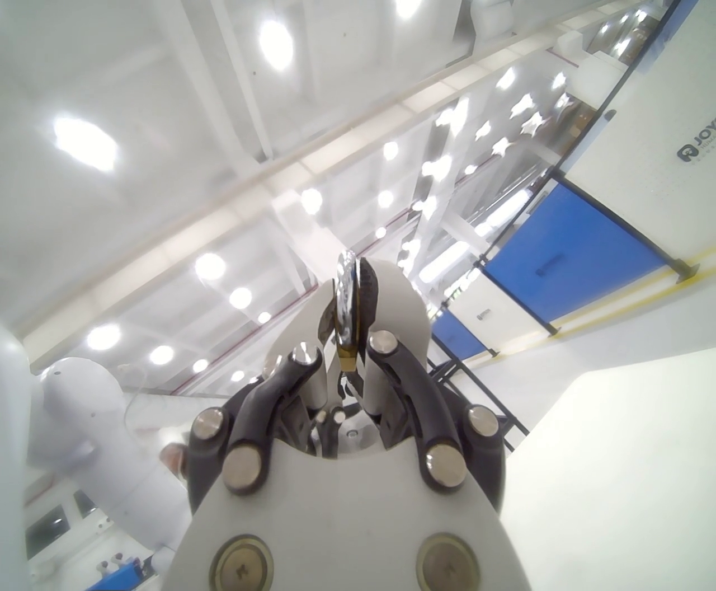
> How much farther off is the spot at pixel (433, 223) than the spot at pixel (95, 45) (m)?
4.42
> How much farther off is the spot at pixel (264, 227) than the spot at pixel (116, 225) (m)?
1.11
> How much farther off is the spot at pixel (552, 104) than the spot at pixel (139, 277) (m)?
2.30
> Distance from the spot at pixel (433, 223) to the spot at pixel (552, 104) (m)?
3.75
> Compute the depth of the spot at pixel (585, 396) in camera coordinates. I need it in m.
0.50
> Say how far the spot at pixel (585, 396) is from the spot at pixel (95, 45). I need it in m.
4.26
